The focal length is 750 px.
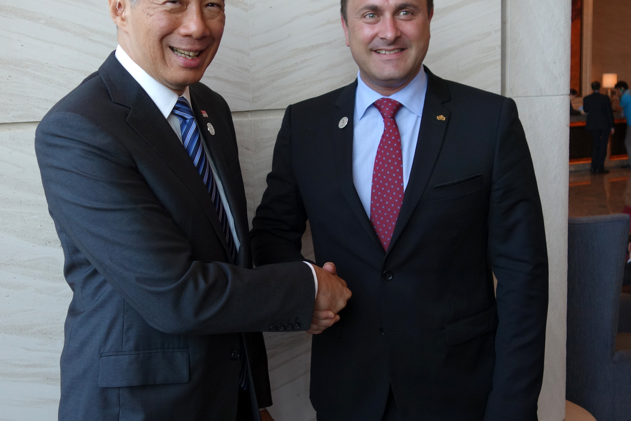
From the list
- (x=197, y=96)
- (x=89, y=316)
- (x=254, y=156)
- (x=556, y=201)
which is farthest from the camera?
(x=556, y=201)

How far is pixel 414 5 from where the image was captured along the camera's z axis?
1.82 metres

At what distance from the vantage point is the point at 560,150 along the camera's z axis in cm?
276

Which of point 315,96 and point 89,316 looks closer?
point 89,316

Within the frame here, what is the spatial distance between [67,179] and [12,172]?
24.8 inches

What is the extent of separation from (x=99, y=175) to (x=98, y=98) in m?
0.18

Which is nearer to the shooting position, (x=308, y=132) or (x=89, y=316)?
(x=89, y=316)

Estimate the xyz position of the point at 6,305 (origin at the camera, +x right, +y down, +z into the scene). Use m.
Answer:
(-0.83, 0.26, 2.06)

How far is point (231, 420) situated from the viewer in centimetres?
170

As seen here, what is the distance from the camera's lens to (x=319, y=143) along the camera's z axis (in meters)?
1.97

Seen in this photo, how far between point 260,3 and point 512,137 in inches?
35.8

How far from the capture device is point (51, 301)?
6.92ft

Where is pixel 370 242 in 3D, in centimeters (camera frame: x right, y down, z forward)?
(14, 8, 185)

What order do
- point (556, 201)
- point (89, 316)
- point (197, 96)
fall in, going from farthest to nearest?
point (556, 201), point (197, 96), point (89, 316)

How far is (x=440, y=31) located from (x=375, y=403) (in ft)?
4.19

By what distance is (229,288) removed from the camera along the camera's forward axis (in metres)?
1.52

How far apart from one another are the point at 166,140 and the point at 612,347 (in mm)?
2349

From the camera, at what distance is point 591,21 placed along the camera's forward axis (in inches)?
692

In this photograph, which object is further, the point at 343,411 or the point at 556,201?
the point at 556,201

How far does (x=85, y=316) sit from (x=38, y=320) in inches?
22.9

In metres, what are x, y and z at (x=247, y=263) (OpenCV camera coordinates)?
(-0.16, 0.13, 1.78)

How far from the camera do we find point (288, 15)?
2313 mm

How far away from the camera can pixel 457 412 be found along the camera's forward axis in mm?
1869
